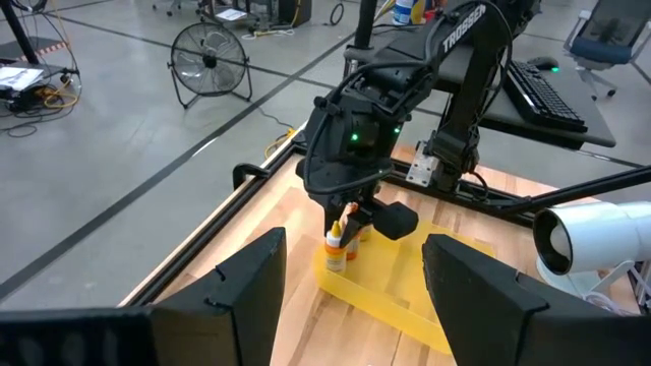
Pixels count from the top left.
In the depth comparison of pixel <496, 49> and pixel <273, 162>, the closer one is pixel <496, 49>.
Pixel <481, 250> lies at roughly 623 millimeters from the camera.
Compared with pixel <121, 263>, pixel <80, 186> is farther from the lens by 371 millimeters.
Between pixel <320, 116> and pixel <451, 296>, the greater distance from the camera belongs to pixel <320, 116>.
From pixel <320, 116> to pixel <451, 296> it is 302 millimeters.
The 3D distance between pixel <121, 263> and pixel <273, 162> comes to 1211 millimeters.
